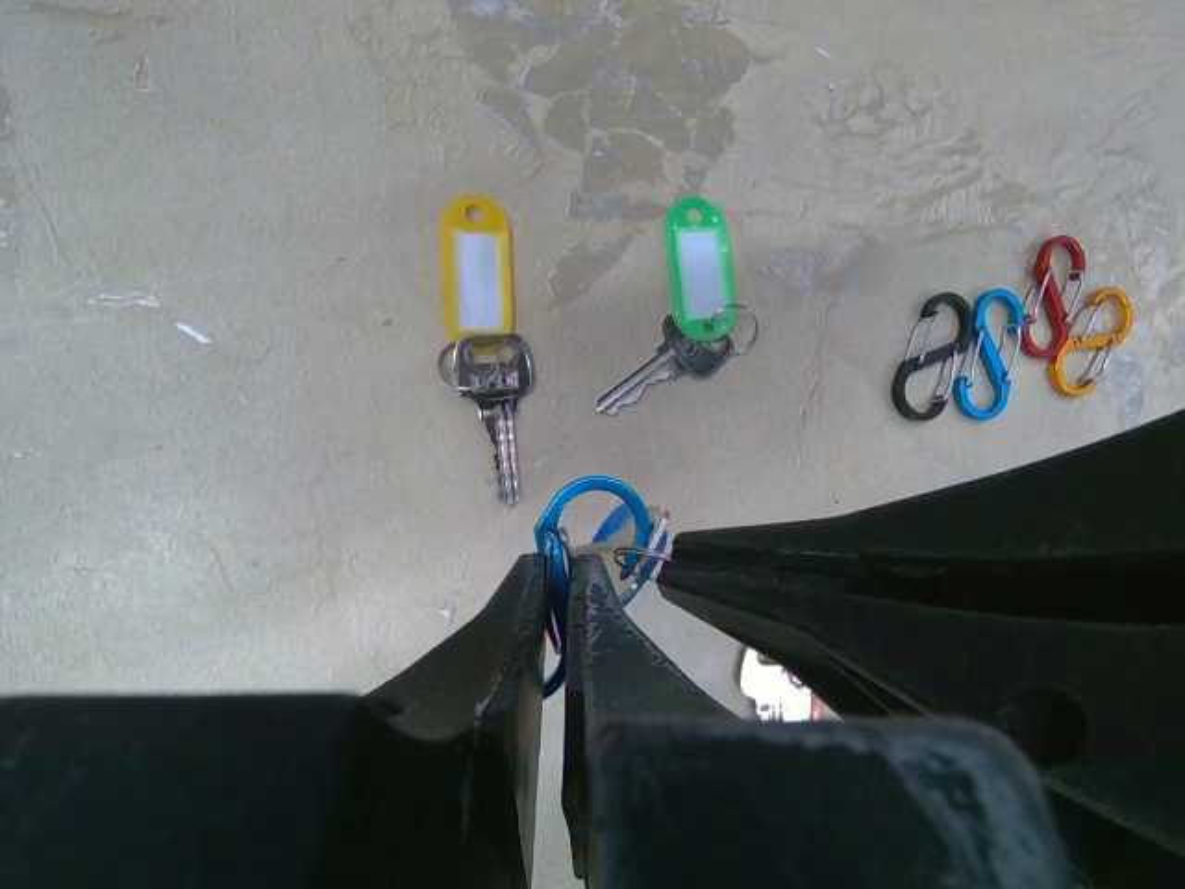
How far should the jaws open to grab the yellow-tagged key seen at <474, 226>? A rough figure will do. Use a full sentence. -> The yellow-tagged key seen at <474, 226> has a width of 2 centimeters.
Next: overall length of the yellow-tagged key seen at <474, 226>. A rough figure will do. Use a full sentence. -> The real-world length of the yellow-tagged key seen at <474, 226> comes to approximately 4 centimeters.
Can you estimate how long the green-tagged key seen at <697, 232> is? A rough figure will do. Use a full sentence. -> The estimate for the length of the green-tagged key seen at <697, 232> is 5 centimeters.
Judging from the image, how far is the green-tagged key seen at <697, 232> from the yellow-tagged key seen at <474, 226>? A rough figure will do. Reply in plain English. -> Straight-line distance, the green-tagged key seen at <697, 232> to the yellow-tagged key seen at <474, 226>: 8 centimeters.
